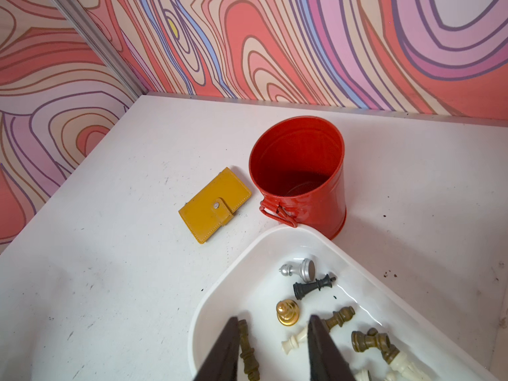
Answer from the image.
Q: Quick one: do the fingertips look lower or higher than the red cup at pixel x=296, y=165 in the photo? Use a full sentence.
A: In the photo, the fingertips appear lower than the red cup at pixel x=296, y=165.
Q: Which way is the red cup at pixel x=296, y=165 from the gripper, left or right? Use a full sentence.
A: The lateral correction needed for the red cup at pixel x=296, y=165 is to the right.
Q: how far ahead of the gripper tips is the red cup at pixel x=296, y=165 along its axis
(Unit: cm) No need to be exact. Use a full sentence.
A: The red cup at pixel x=296, y=165 lies ahead of the gripper tips, along the gripper axis, by 21 cm.
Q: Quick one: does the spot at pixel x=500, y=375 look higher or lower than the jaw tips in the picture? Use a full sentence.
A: In the picture, the spot at pixel x=500, y=375 appears lower than the jaw tips.
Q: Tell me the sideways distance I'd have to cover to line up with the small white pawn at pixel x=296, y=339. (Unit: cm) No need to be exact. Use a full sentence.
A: To be in line with the small white pawn at pixel x=296, y=339, the fingertips should slide 2 cm right.
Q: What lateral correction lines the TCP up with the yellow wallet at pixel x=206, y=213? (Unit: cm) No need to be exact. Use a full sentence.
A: To be in line with the yellow wallet at pixel x=206, y=213, the fingertips should slide 11 cm left.
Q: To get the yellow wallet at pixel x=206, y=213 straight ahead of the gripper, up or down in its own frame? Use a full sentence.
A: To aim directly at the yellow wallet at pixel x=206, y=213, the end effector must shift, in its own frame, down.
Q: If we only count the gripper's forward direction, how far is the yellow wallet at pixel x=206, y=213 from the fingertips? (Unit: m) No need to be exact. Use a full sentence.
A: To be level with the yellow wallet at pixel x=206, y=213, the gripper must still advance 0.24 m.
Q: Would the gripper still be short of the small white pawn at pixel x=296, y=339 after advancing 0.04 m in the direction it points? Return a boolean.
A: true
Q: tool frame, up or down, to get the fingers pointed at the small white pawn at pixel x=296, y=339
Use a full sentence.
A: For pointing at the small white pawn at pixel x=296, y=339, the required vertical shift in the end effector's frame is down.
